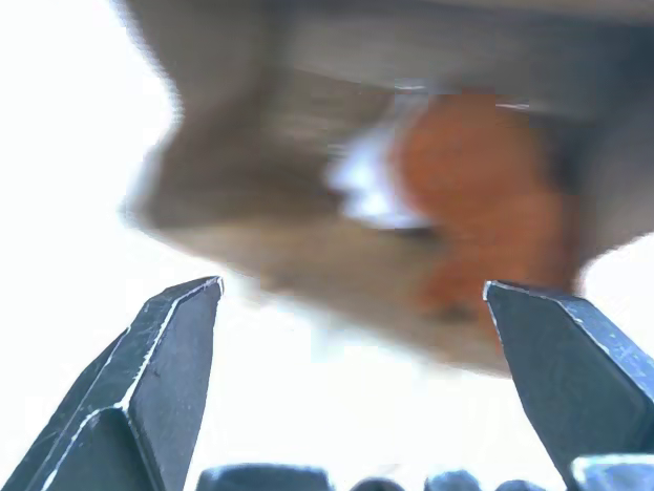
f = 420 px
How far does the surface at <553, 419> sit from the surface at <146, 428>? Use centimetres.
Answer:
About 7.2 centimetres apart.
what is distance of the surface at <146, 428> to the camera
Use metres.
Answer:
Estimated at 0.062 metres.
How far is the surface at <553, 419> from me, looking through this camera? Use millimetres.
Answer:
Close to 78 millimetres.
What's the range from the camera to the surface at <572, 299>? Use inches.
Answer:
It's roughly 3.1 inches from the lens.
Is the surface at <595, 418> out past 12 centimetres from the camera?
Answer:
No
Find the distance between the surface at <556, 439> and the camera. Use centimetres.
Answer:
Maybe 7.6 centimetres.
